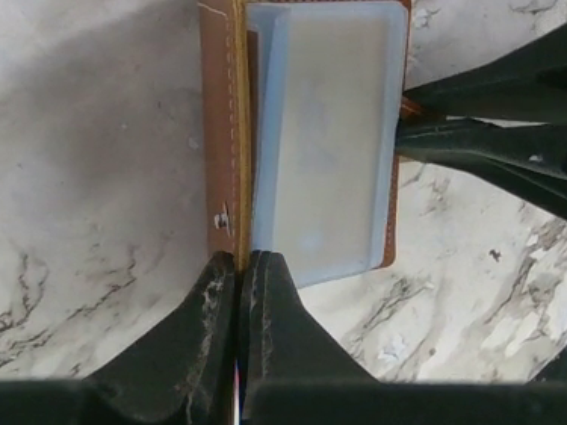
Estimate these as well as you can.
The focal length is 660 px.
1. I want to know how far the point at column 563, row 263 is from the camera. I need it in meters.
Around 0.338 m
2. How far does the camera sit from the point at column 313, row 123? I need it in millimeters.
Around 211 mm
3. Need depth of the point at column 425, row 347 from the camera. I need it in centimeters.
Around 29.8 cm
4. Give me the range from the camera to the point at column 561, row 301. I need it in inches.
Around 13.7 in
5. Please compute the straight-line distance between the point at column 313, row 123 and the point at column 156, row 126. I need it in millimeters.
Around 51 mm
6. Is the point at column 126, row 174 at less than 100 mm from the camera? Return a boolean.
False
